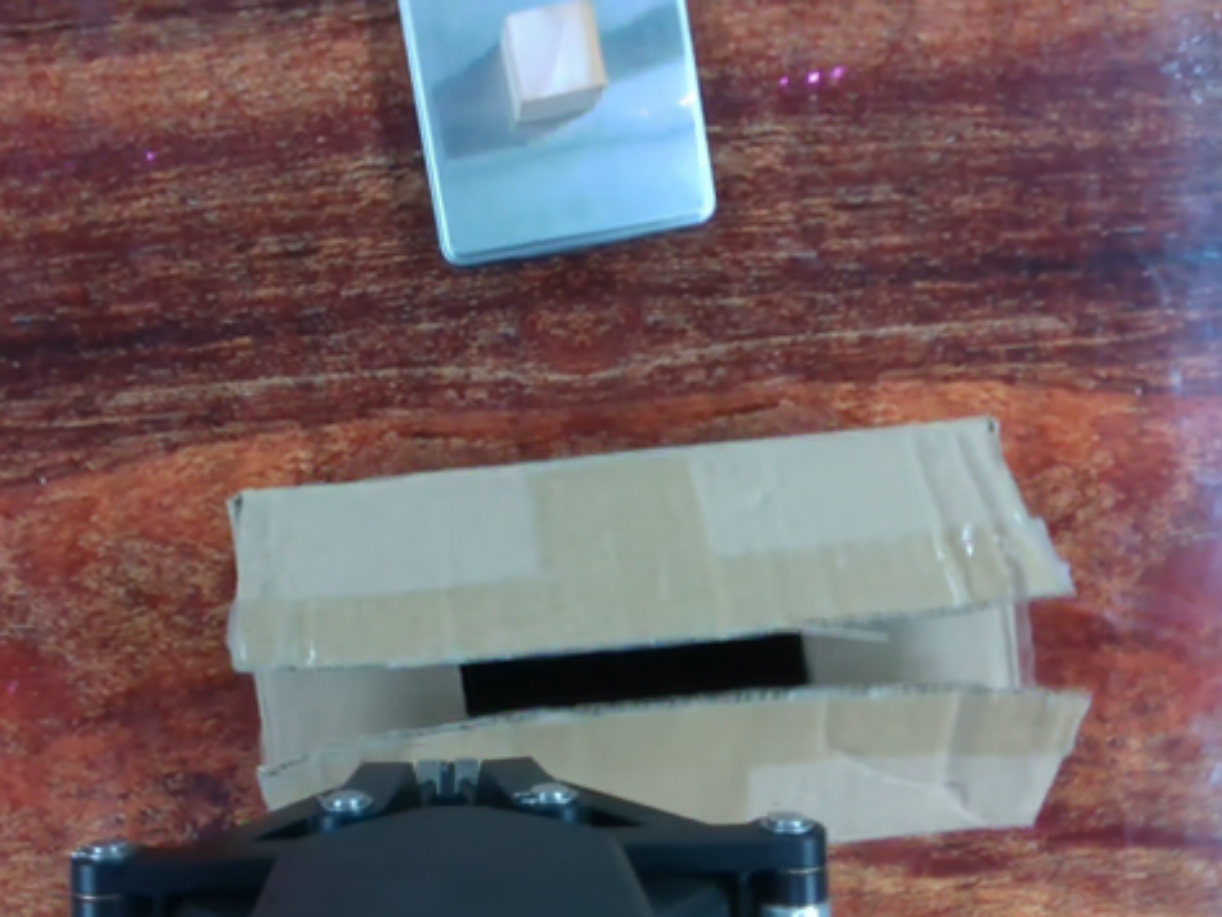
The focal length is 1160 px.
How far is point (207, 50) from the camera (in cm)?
45.5
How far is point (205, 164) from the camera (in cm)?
45.7
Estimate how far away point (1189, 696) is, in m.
0.468
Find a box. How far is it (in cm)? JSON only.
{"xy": [554, 610], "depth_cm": 29.7}
